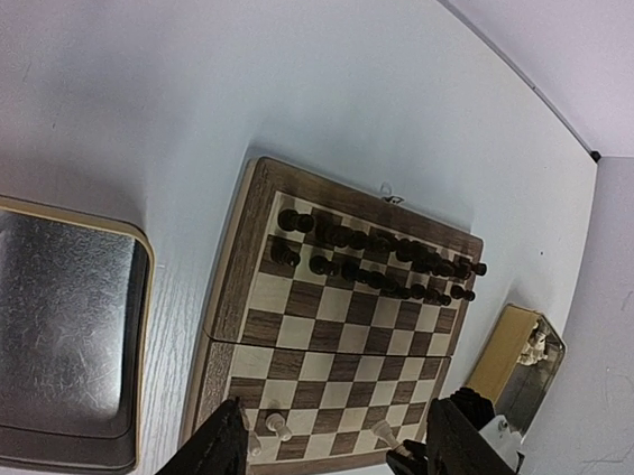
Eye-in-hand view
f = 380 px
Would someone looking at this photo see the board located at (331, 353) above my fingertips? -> Yes
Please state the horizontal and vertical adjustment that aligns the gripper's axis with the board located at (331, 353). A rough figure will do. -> 0.01 metres left, 0.16 metres down
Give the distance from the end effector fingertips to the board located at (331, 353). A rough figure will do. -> Approximately 0.24 metres
